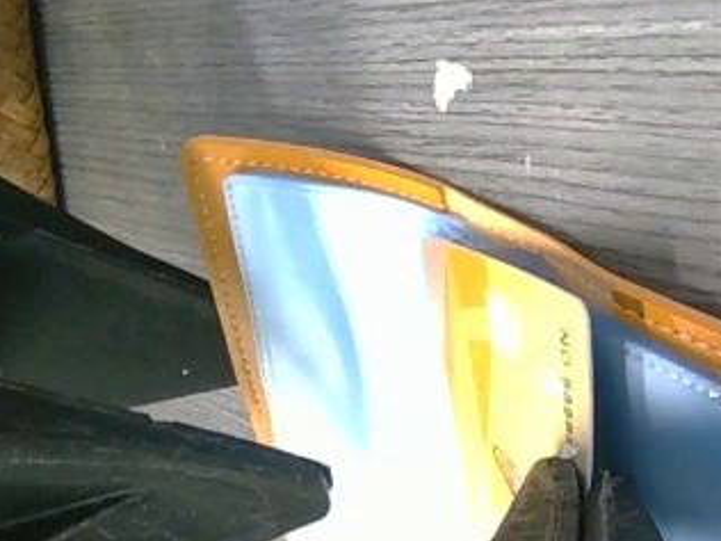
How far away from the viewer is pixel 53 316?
218mm

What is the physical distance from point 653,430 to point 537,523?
0.029 m

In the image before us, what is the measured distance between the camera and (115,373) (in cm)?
23.0

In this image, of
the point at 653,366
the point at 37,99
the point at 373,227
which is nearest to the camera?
the point at 653,366

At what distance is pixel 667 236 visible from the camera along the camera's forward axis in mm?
134

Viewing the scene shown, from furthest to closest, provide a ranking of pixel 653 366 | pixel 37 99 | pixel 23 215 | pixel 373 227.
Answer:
pixel 37 99, pixel 23 215, pixel 373 227, pixel 653 366

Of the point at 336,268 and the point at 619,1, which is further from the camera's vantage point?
the point at 336,268

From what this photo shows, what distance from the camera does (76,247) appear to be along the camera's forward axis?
21.0cm

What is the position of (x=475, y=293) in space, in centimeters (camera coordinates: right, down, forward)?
(1.9, 0.4, 16.0)

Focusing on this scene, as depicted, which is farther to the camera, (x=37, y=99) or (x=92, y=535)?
(x=37, y=99)

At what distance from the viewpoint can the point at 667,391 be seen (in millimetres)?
128

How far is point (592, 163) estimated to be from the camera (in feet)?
0.467

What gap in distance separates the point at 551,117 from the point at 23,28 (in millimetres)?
193

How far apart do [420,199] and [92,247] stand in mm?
72

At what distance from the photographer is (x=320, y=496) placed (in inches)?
7.77

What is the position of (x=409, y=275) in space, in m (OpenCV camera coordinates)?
(0.009, 0.001, 0.177)

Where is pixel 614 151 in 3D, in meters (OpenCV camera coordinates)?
(0.036, -0.017, 0.137)

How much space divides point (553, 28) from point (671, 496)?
6.8 cm

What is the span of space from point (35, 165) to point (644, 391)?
23.4 centimetres

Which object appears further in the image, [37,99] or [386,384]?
[37,99]

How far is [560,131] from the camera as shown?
14.6 centimetres

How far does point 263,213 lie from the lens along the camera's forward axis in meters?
0.196
